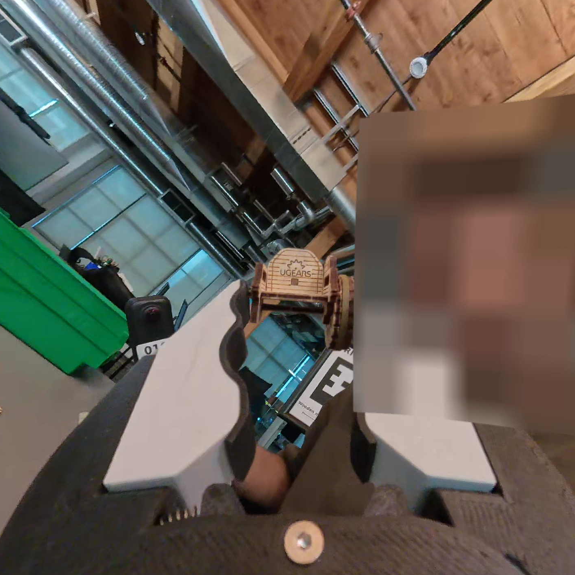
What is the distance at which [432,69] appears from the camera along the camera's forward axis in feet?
8.13

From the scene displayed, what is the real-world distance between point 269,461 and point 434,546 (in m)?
0.45

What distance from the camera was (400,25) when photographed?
2447 millimetres

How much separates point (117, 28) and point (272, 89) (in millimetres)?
2999

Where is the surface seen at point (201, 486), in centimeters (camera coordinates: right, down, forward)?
(-1.6, 4.0, 6.2)

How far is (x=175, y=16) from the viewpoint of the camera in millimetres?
2721

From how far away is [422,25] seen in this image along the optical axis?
2.35 metres

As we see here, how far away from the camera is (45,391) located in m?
0.35

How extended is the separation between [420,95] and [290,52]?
134.3 centimetres

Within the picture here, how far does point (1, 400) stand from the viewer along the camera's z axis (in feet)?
0.90

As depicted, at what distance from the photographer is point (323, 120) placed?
11.459 feet

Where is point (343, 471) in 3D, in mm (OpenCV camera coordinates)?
(62, 197, 327)

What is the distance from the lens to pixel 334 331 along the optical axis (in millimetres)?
136

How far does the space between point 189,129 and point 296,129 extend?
2539mm

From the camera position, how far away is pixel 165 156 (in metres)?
5.02

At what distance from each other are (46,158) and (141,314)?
6.24 m

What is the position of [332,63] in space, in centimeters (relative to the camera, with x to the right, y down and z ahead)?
(41.0, -187.4, 297.8)
